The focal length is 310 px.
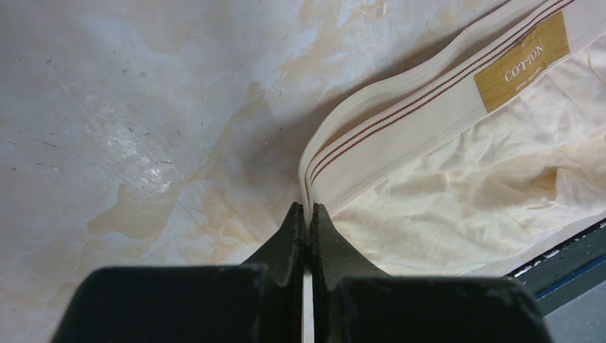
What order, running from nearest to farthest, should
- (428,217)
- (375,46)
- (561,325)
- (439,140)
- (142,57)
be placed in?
(142,57)
(375,46)
(439,140)
(428,217)
(561,325)

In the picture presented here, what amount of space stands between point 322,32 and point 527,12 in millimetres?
107

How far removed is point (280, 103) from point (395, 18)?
0.062m

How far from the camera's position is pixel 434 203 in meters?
0.183

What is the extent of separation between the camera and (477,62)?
0.152 meters

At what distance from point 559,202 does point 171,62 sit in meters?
0.235

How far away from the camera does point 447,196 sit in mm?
185

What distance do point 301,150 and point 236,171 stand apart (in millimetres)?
33

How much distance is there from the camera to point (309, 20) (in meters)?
0.125

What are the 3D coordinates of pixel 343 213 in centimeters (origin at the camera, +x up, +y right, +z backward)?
(-2.3, 2.2, -17.0)

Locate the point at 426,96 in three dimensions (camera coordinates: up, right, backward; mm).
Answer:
(37, 61, -152)

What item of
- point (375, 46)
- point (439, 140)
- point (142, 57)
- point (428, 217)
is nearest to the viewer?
point (142, 57)

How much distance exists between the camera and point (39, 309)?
0.156 m

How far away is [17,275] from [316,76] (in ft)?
0.533

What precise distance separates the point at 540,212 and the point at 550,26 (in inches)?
4.40

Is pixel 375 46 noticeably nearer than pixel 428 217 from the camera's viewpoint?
Yes

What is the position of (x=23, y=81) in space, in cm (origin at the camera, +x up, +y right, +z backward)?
(3.1, -9.5, -10.8)

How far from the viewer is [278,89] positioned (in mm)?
136

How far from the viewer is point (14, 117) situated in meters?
0.113

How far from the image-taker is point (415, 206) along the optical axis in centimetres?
18.1

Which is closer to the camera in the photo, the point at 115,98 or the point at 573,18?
the point at 115,98

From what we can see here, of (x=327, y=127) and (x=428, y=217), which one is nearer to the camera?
(x=327, y=127)

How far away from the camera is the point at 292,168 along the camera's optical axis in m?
0.159
